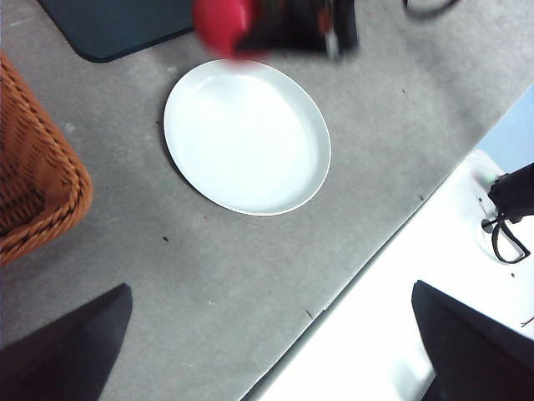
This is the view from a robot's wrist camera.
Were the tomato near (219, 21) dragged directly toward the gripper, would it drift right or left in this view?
right
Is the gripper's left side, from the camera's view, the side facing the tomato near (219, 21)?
yes
